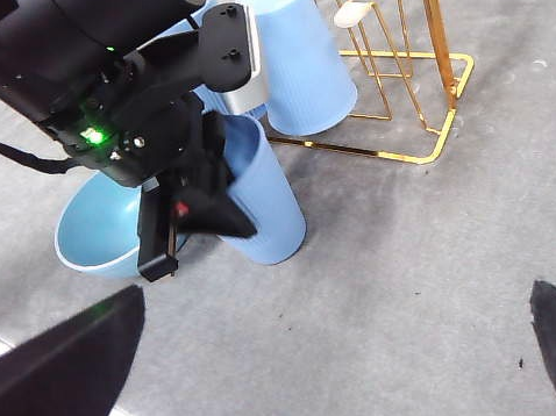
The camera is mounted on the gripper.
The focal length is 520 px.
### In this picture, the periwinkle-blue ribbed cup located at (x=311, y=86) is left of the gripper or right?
Left

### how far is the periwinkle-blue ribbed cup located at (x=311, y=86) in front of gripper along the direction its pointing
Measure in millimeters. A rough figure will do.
About 309 millimetres

